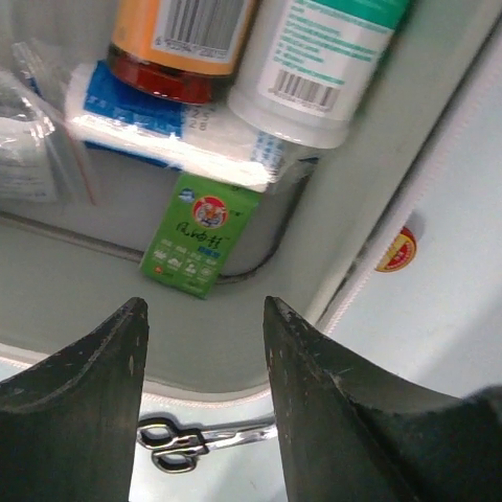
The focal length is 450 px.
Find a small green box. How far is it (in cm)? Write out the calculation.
Position in the image: (200, 232)
Opposite edges: (164, 217), (233, 248)
Span in pixels = sqrt((233 - 164)^2 + (248 - 217)^2) = 76 px
Physical span ≈ 3.4 cm
Depth = focal length * physical span / span in pixels = 450 * 3.4 / 76 = 20.1 cm
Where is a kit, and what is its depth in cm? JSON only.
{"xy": [251, 324], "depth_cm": 20.3}
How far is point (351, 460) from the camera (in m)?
0.061
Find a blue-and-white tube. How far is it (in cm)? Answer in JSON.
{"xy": [179, 132], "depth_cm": 16.5}
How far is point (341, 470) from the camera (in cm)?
6.6
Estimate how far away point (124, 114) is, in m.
0.163
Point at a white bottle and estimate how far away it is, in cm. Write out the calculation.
Position in the image: (325, 63)
Opposite edges: (251, 36), (370, 78)
Span in pixels = sqrt((370 - 251)^2 + (78 - 36)^2) = 126 px
Physical span ≈ 4.1 cm
Depth = focal length * physical span / span in pixels = 450 * 4.1 / 126 = 14.6 cm
